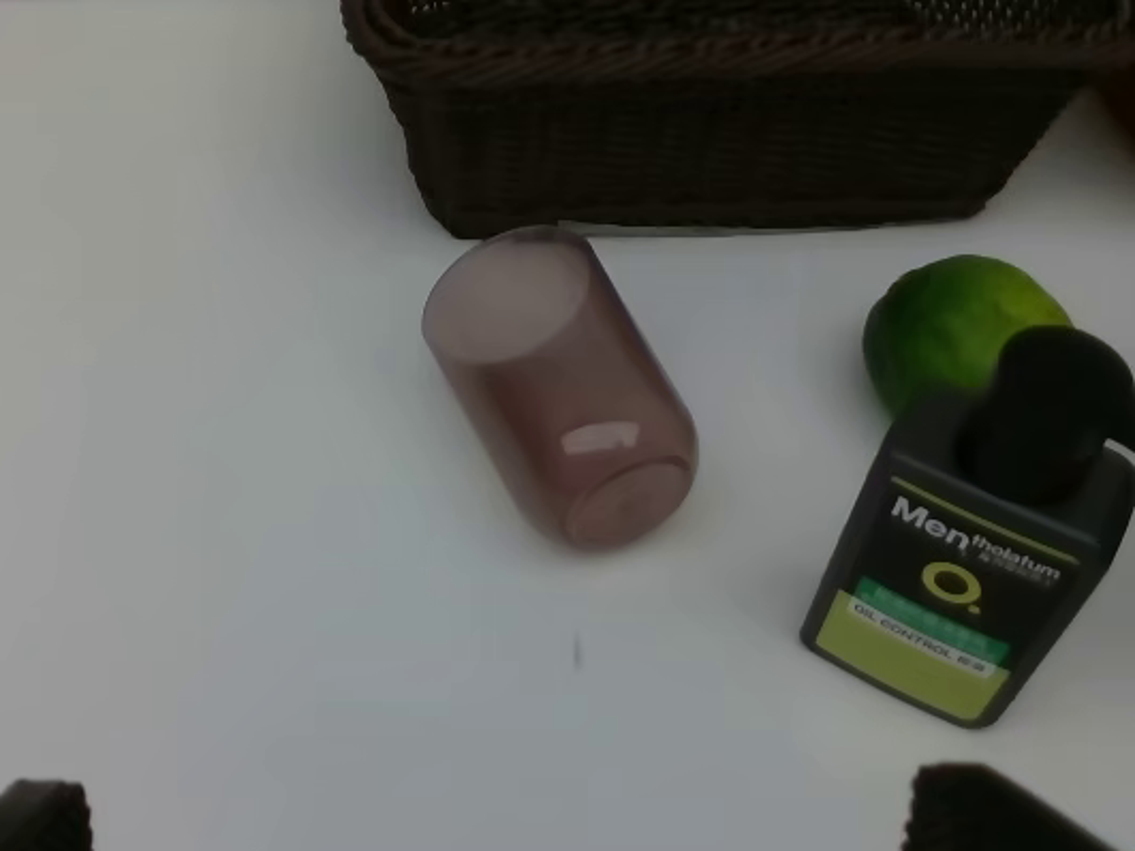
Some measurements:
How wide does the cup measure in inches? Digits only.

2.2

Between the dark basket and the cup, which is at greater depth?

dark basket

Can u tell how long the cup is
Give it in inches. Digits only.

4.5

